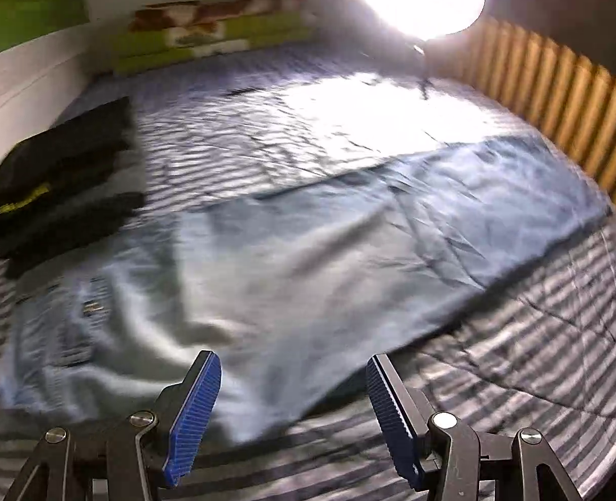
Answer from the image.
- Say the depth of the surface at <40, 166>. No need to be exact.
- About 28 cm
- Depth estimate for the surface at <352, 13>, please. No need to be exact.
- About 109 cm
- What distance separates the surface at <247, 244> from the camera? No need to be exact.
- About 31 cm
